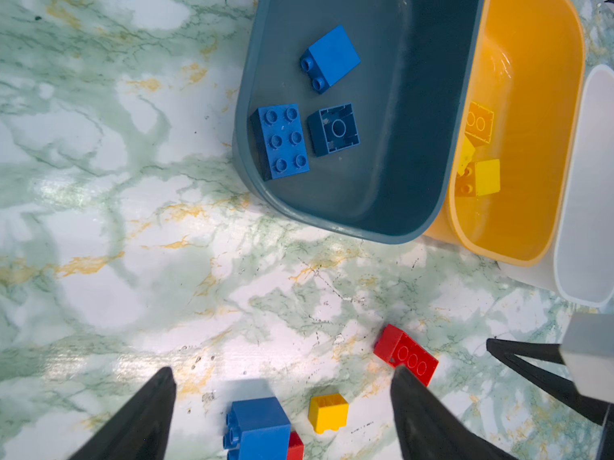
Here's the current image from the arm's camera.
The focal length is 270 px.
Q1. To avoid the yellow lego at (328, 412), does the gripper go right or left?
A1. Left

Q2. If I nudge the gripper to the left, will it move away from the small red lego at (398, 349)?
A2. Yes

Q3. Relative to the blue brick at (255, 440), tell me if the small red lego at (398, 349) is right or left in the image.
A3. Right

